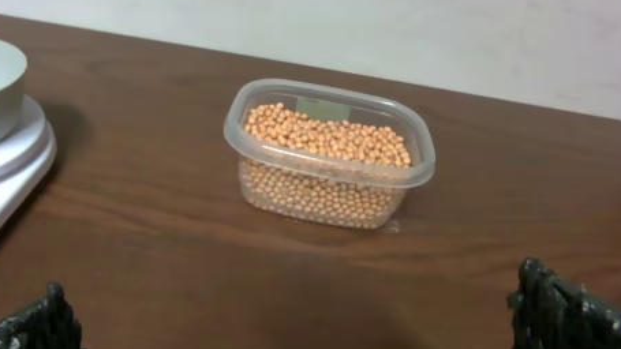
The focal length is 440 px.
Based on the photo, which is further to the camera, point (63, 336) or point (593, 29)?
point (593, 29)

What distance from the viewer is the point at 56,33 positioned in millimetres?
550

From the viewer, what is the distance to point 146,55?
1.796 feet

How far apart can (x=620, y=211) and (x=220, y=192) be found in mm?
394

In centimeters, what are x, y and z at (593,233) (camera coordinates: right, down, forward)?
(25.7, 5.4, 42.0)

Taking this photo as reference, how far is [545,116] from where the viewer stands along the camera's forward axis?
0.615 metres

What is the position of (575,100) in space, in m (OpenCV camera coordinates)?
(0.367, -0.104, 0.634)

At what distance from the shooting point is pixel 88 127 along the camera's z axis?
403 mm

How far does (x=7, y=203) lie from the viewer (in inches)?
11.26

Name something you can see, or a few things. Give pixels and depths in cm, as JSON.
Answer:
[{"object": "beans", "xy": [326, 139], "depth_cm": 36.2}]

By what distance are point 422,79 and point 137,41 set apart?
0.390 m

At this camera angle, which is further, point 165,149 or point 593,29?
point 593,29

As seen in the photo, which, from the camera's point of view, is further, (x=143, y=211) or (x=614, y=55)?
(x=614, y=55)

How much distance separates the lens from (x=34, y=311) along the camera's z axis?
8.4 cm

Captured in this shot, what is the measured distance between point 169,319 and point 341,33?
435 mm

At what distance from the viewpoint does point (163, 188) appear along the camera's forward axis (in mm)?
356

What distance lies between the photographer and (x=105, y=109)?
43.2 cm

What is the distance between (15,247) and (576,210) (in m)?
0.483
